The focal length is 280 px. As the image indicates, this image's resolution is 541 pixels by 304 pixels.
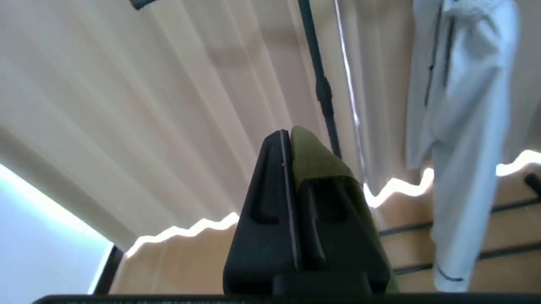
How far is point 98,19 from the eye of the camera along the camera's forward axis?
0.740 metres

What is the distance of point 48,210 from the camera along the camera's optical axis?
1.220m

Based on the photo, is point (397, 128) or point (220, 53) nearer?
point (220, 53)

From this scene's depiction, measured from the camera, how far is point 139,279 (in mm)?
1375

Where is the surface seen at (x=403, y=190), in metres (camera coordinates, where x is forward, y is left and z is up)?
(1.248, -0.620, -0.176)

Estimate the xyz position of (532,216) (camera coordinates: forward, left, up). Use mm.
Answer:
(1010, -986, -241)

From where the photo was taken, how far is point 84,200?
128.8 cm

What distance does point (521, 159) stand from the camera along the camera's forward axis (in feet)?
3.700

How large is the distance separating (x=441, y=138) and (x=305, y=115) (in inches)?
17.03

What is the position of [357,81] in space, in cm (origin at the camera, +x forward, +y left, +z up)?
(86.6, -28.5, 22.3)

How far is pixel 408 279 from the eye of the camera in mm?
1013

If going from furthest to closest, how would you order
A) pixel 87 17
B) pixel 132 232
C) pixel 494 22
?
1. pixel 132 232
2. pixel 87 17
3. pixel 494 22

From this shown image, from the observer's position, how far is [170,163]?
43.88 inches

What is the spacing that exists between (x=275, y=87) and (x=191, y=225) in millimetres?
908

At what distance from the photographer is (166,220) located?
1409 mm

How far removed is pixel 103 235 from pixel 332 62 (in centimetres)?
135.1

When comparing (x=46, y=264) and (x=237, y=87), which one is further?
(x=46, y=264)

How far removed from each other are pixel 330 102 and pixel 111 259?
143.9 centimetres

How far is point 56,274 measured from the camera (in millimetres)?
1182

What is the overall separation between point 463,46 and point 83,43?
949mm

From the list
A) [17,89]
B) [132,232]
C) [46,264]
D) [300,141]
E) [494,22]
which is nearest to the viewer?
[300,141]

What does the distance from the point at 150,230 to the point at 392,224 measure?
3.955ft
